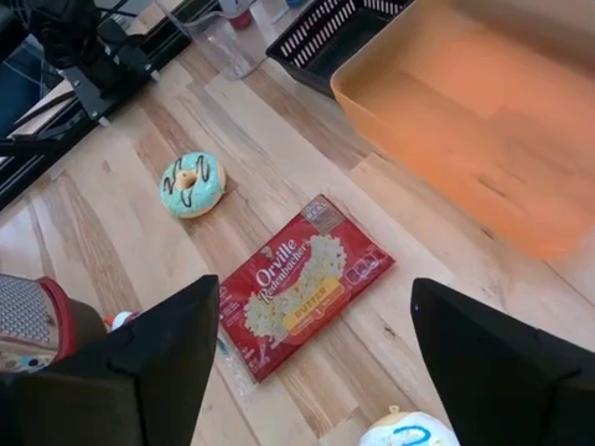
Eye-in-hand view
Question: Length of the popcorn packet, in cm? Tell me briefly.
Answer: Around 15.8 cm, longest side.

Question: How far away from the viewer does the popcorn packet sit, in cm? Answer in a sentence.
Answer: Its depth is about 37.1 cm.

